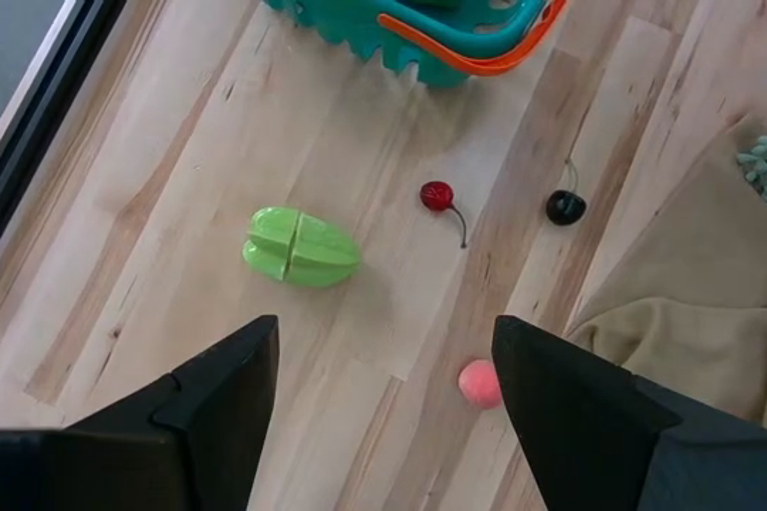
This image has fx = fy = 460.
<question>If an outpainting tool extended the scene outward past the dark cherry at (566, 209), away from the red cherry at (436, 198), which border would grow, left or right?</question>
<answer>right</answer>
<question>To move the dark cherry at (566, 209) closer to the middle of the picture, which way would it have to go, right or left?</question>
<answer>left</answer>
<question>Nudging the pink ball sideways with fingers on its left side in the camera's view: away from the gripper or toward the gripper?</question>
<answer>away from the gripper</answer>
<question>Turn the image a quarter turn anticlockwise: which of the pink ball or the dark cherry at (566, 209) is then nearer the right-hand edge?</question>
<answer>the pink ball</answer>
